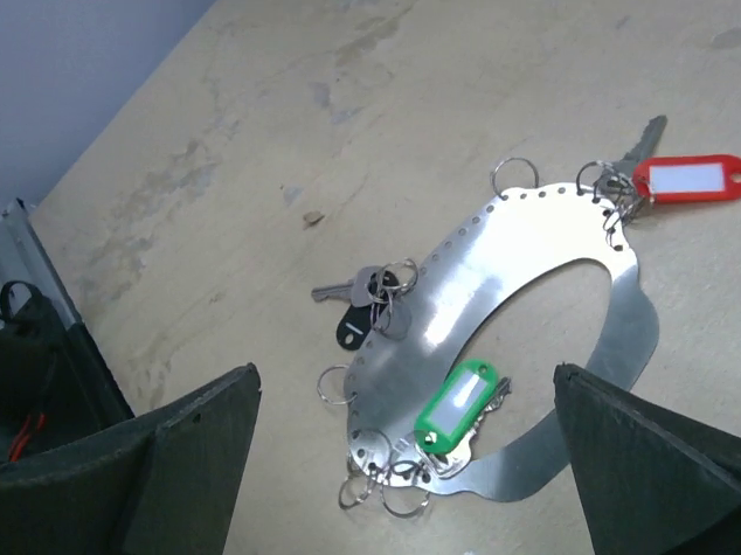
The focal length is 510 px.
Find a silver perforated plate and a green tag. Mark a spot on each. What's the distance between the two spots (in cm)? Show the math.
Silver perforated plate: pixel (533, 233), depth: about 25.2 cm
Green tag: pixel (450, 414), depth: about 22.5 cm
Gap across the image: about 9.3 cm
Depth gap = 25.2 - 22.5 = 2.7 cm
Total distance = sqrt(gap across the image^2 + depth gap^2) = sqrt(9.3^2 + 2.7^2) = 9.7 cm
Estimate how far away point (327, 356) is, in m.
0.28
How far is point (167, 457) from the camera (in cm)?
9.0
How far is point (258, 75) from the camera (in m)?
0.45
